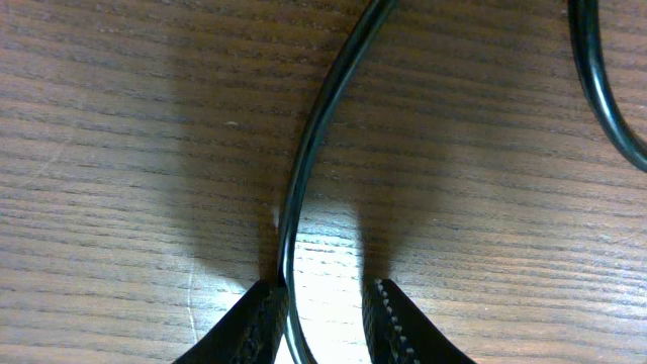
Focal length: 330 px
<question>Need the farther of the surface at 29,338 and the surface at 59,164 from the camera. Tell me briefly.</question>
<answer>Farther: the surface at 29,338</answer>
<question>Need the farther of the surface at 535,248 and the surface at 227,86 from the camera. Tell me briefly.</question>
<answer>Farther: the surface at 535,248</answer>
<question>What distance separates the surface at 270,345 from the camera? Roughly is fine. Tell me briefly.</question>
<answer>Around 9 centimetres.</answer>
